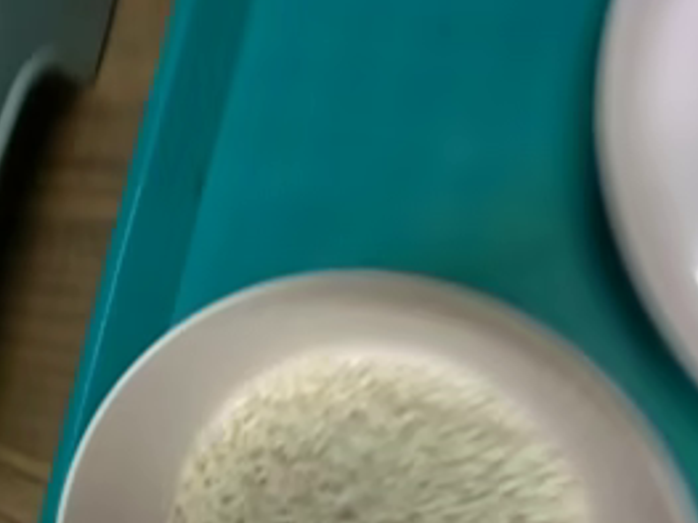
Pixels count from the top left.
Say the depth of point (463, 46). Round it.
Somewhere near 22 centimetres.

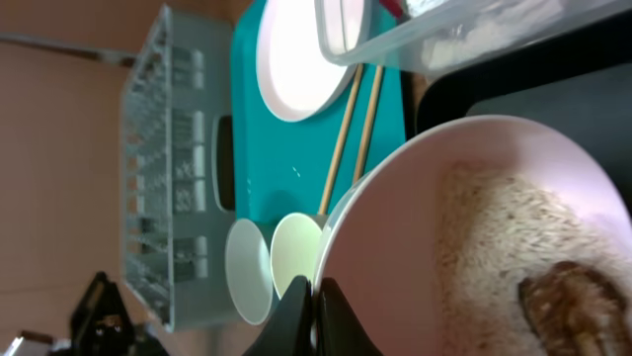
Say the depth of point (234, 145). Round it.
Somewhere near 48 centimetres.

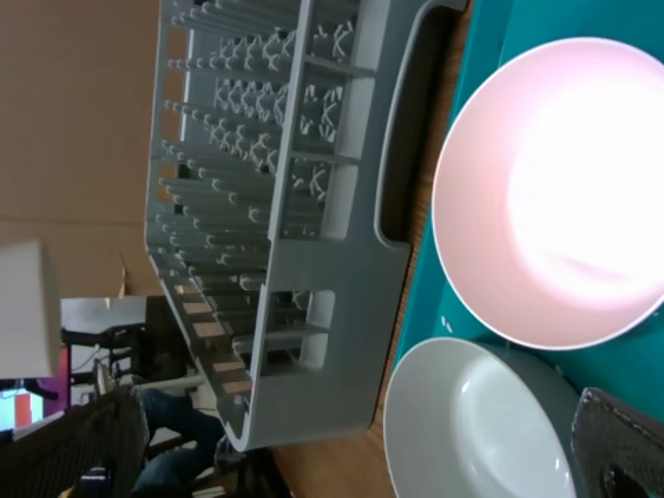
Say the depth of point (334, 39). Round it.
Somewhere near 26 centimetres.

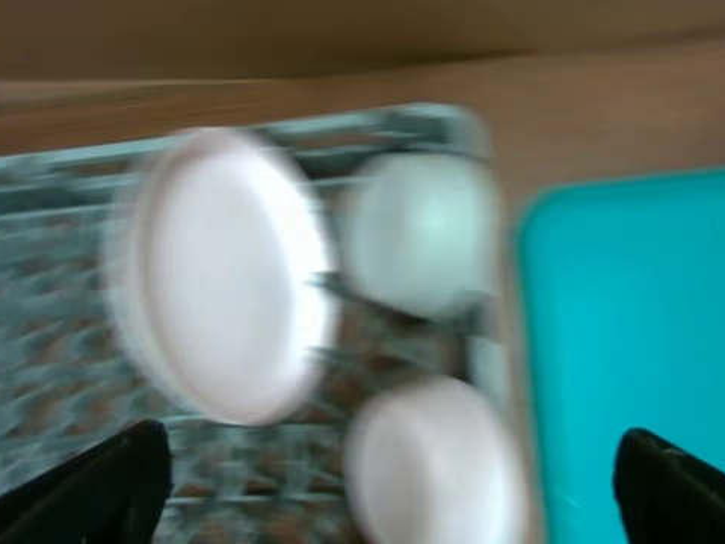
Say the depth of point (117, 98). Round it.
Somewhere near 50 centimetres.

